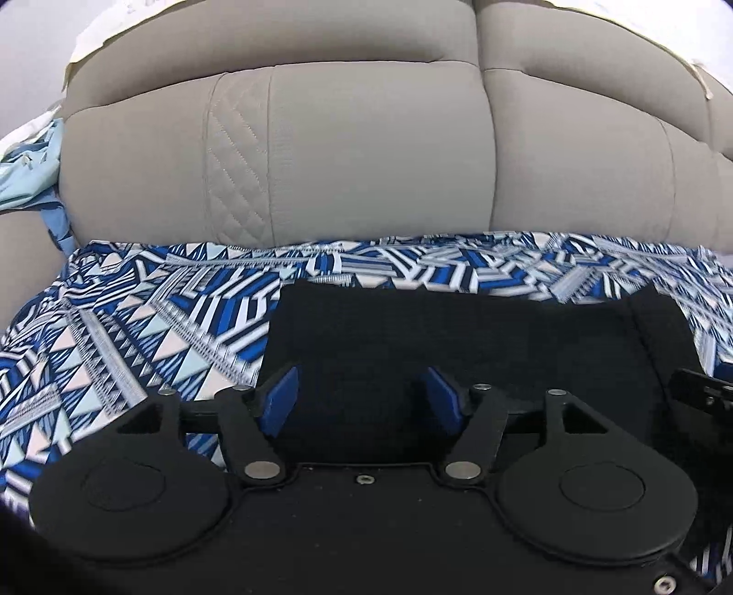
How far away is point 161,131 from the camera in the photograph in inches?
14.09

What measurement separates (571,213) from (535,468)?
0.49 m

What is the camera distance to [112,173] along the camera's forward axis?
370 mm

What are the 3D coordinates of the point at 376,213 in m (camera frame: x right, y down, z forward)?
(0.015, -0.096, 0.420)

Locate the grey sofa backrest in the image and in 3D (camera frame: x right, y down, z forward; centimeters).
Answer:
(366, 151), at (0.2, -16.6, 38.9)

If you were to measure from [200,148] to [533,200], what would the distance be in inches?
17.84

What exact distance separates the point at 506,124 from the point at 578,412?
0.45 meters

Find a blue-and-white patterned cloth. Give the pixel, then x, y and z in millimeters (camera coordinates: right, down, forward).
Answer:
(151, 330), at (-183, 34, 254)

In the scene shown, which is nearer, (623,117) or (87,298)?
(87,298)

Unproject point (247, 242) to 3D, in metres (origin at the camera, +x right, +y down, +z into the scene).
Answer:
(-0.150, -0.062, 0.419)

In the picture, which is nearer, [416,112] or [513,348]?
[513,348]

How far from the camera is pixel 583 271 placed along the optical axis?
0.33m

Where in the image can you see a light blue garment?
(27, 169)

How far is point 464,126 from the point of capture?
1.316ft

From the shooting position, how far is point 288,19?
0.34 meters

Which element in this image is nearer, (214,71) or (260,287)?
(260,287)

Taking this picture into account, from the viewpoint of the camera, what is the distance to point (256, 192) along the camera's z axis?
38.8 centimetres

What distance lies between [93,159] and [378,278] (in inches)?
18.05

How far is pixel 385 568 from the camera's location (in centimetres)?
3.8

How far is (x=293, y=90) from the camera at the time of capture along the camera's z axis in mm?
361
